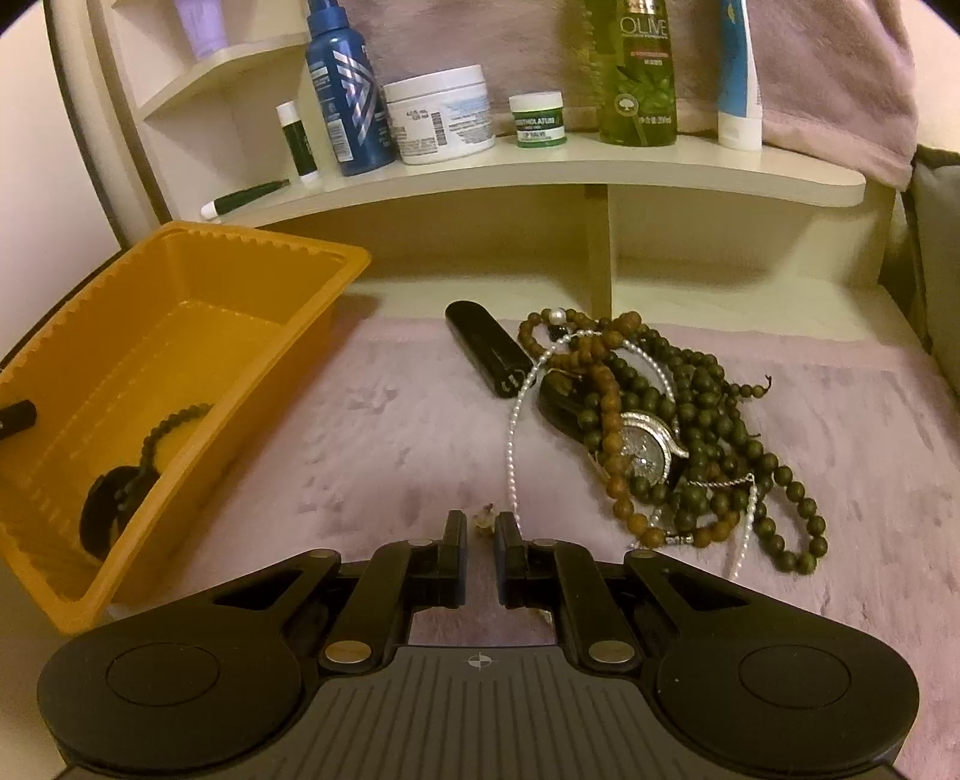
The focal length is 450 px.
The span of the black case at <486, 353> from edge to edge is 25 millimeters.
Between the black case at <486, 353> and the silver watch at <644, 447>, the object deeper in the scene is the black case.
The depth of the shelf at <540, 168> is 206 millimeters.
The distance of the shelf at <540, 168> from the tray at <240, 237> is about 218 millimeters.
